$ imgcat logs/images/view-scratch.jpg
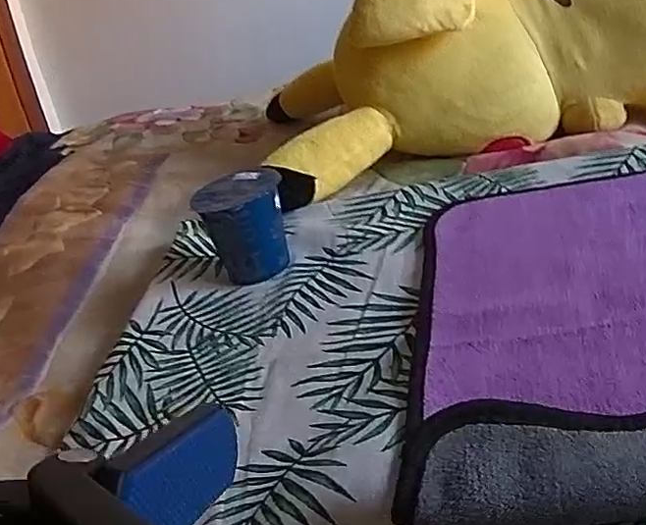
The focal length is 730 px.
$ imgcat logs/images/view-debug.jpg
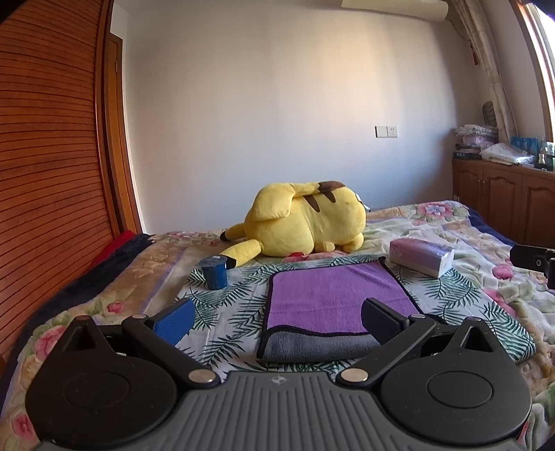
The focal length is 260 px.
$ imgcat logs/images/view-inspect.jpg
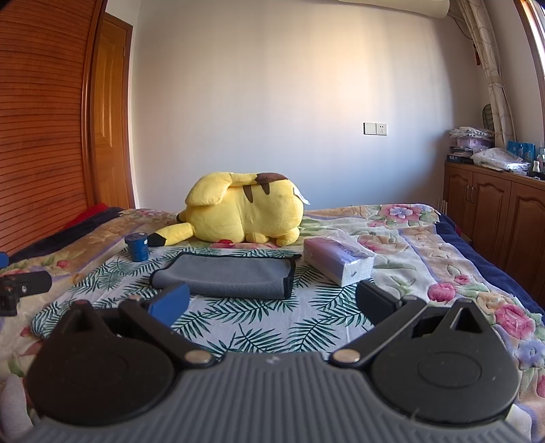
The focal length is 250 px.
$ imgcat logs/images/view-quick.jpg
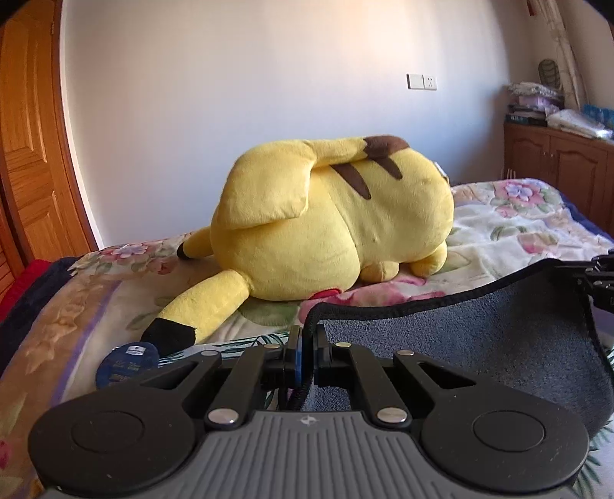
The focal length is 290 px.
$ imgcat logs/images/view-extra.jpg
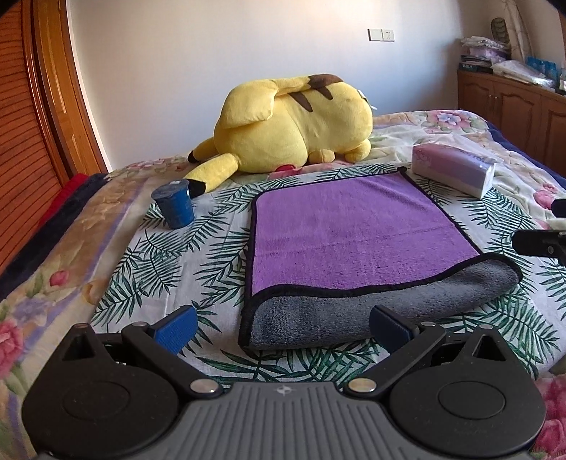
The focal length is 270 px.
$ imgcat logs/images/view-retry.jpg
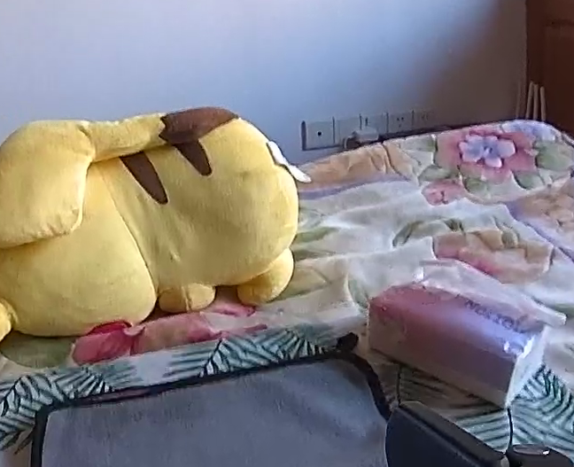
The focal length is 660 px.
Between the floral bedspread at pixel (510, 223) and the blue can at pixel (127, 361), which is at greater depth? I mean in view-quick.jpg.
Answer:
Probably the floral bedspread.
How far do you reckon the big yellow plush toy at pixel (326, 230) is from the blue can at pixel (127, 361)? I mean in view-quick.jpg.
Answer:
11 in or so.
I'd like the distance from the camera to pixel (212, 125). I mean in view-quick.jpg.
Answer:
That's 46 in.
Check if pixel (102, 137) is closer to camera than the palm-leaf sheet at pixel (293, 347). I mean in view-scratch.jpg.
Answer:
No
